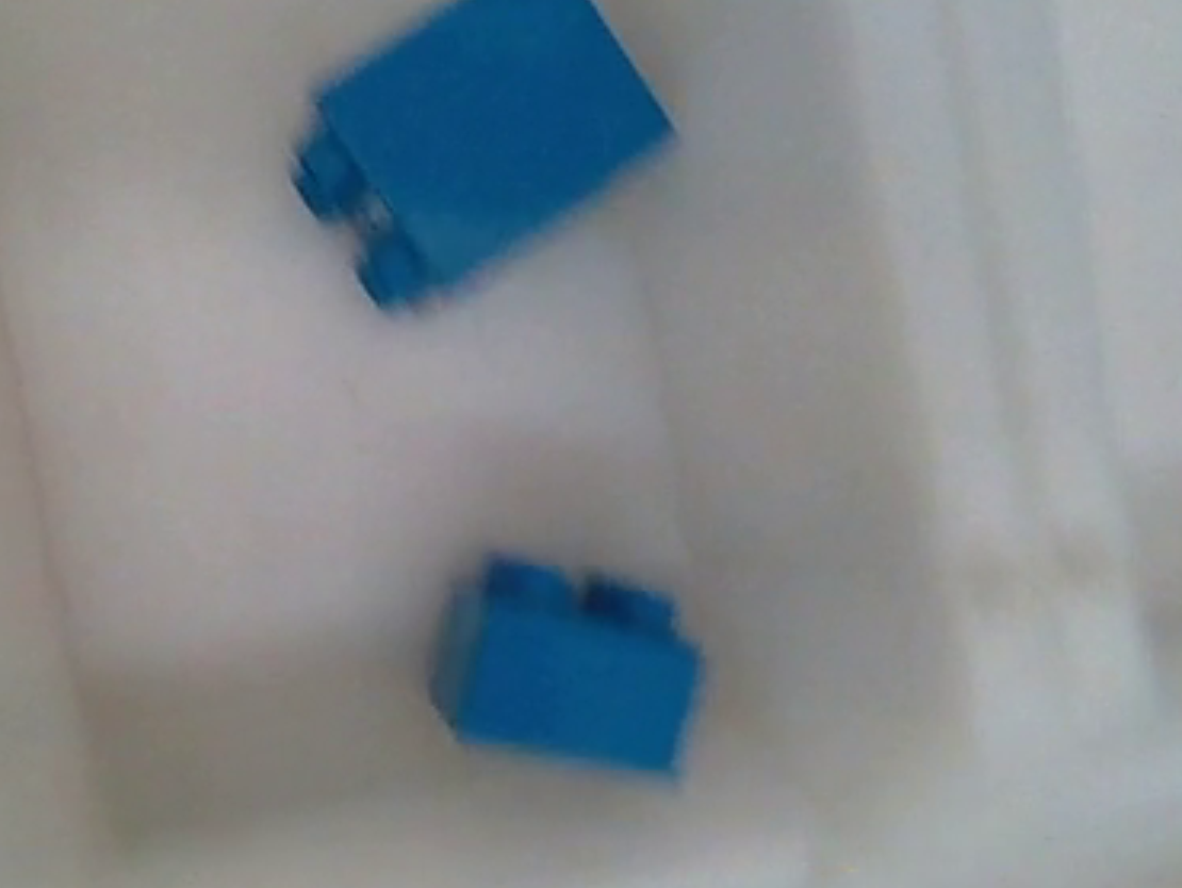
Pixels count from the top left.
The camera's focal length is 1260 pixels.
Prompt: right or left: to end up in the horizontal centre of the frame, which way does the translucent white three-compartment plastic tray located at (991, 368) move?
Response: left

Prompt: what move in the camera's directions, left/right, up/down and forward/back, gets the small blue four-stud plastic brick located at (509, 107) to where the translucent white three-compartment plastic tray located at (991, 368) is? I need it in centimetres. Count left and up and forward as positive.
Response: -4.6, -3.7, -3.5

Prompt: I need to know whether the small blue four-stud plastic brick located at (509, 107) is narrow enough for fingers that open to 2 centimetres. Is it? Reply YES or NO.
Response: NO

